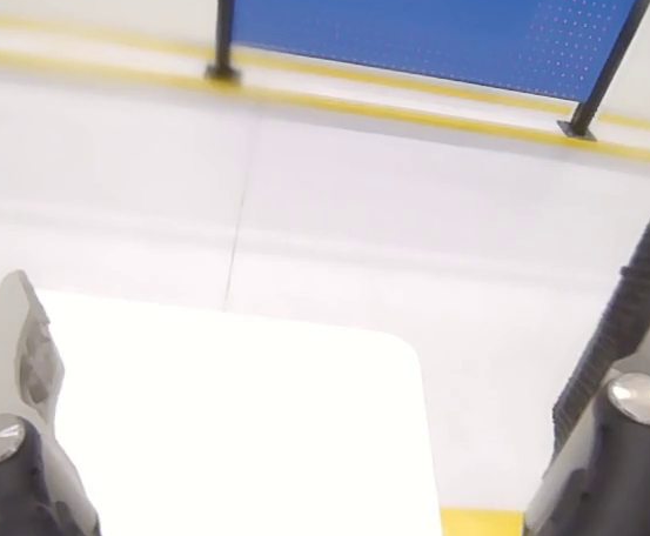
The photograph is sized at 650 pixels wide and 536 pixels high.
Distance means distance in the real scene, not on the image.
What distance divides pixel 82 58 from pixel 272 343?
73.90 inches

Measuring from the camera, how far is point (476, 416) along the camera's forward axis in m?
1.181

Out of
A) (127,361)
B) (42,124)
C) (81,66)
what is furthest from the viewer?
(81,66)

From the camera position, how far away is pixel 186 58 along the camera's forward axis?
2.054 metres

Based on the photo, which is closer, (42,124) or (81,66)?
(42,124)

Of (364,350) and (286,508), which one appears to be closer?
(286,508)

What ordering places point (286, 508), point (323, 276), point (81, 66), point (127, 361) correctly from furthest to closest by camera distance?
1. point (81, 66)
2. point (323, 276)
3. point (127, 361)
4. point (286, 508)

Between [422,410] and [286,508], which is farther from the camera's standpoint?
[422,410]

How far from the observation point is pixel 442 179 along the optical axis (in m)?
1.773

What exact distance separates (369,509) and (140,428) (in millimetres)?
167

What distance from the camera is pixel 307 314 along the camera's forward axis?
4.284 ft

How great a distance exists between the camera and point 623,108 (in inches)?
86.31

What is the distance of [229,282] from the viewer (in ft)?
4.406

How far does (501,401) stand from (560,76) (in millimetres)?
1444

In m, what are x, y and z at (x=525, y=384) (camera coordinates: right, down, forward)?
(0.446, 0.262, 1.256)

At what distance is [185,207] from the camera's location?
1508mm

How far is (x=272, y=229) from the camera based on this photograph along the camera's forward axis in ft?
4.911

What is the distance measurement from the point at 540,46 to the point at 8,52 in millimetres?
1893

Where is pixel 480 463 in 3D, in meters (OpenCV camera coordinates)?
(0.301, 0.382, 1.106)

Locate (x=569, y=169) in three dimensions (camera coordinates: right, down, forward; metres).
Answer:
(0.850, -0.340, 1.930)

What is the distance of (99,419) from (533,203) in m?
1.612

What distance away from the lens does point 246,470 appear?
38.8cm

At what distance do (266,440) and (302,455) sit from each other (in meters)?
0.028
